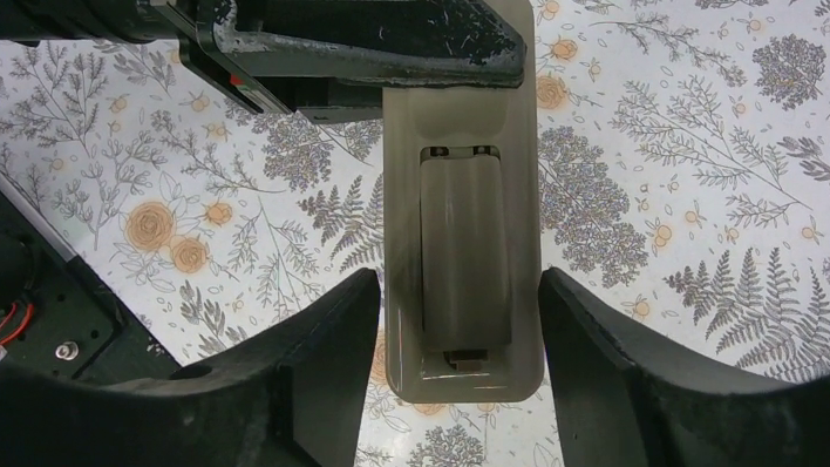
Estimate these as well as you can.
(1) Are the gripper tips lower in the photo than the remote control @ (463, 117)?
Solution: yes
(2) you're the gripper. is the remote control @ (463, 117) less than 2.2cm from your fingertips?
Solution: no
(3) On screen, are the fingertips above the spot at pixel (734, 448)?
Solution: yes
